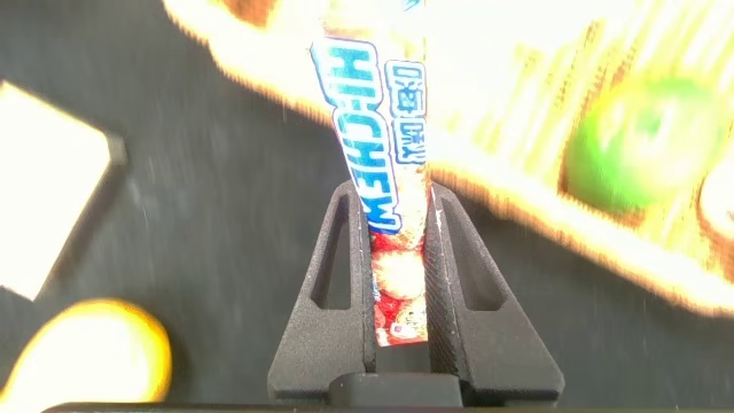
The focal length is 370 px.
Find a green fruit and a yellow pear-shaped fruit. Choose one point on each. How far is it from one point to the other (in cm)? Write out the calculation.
Green fruit: pixel (646, 145), depth: about 18.3 cm
Yellow pear-shaped fruit: pixel (95, 357), depth: about 19.2 cm
Difference in the image plane: about 30.0 cm
Depth difference = 19.2 - 18.3 = 0.9 cm
Total distance = sqrt(difference in the image plane^2 + depth difference^2) = sqrt(30.0^2 + 0.9^2) = 30.0 cm
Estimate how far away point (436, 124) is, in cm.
23.4
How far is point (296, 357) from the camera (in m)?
0.076
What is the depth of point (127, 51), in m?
0.226
